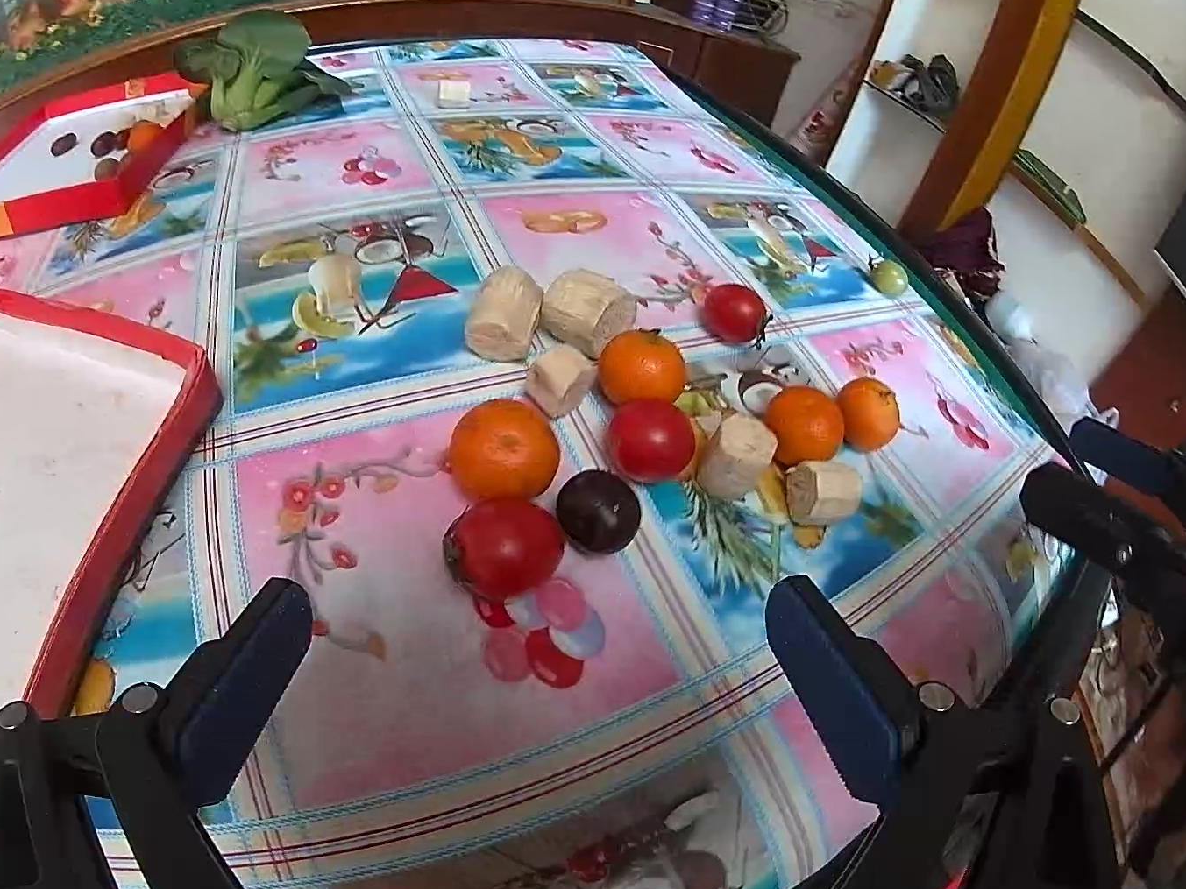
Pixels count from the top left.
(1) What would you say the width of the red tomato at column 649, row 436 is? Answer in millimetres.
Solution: ~32 millimetres
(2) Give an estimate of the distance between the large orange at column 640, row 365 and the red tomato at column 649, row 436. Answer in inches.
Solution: ~1.2 inches
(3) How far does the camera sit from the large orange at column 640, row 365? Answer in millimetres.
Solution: ~202 millimetres
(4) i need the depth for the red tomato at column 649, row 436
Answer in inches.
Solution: ~7.3 inches
